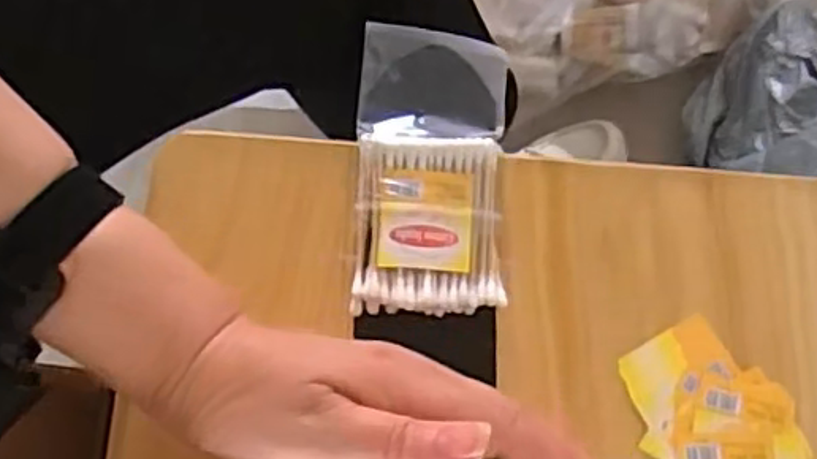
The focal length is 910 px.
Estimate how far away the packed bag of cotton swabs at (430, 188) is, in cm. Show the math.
Endpoints: (431, 31), (428, 316)
Actual size ~ 12.6 cm
Size in pixels = sqrt((431 - 428)**2 + (316 - 31)**2) = 285 px
Distance = focal length * actual size / size in pixels = 910 * 12.6 / 285 = 40.2 cm
